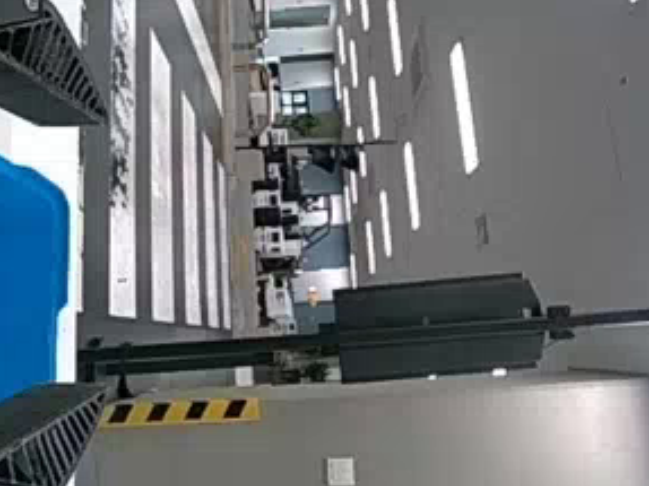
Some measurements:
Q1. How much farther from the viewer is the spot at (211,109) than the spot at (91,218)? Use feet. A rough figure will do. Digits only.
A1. 12

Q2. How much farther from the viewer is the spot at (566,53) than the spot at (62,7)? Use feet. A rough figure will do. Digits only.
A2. 8

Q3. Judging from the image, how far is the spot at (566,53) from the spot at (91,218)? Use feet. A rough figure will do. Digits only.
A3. 9

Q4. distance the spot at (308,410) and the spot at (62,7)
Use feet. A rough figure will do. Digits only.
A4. 7

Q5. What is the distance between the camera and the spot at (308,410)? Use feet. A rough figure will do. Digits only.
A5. 8

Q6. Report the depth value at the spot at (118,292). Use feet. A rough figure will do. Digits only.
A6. 9

